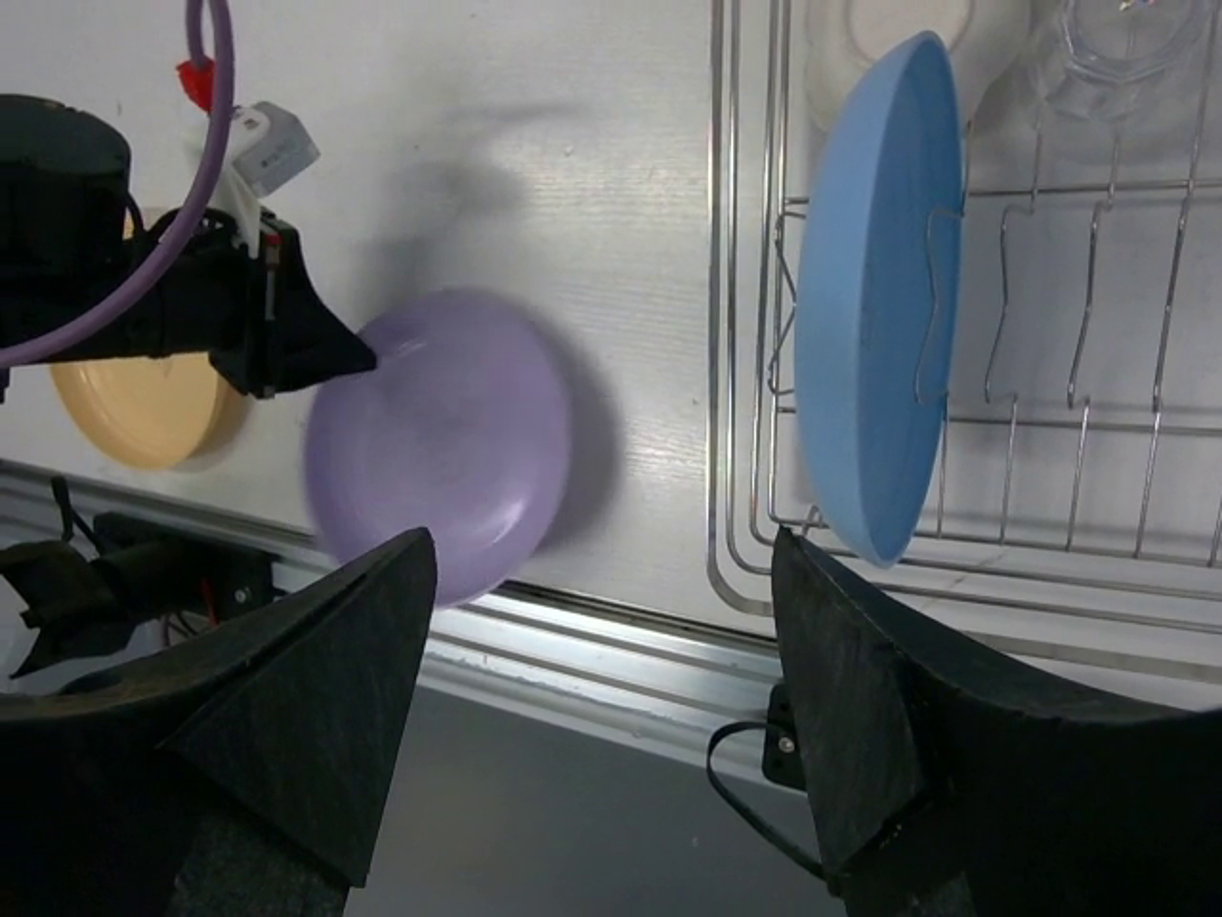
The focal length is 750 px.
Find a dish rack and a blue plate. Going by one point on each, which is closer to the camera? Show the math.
Dish rack: pixel (1072, 520), depth ≈ 38.2 cm
Blue plate: pixel (881, 247), depth ≈ 22.2 cm
Depths: 22.2 < 38.2
Answer: blue plate
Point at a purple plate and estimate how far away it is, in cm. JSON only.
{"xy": [447, 440], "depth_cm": 51.3}
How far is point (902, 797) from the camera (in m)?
0.08
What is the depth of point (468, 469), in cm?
51.1
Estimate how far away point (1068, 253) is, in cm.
36.3
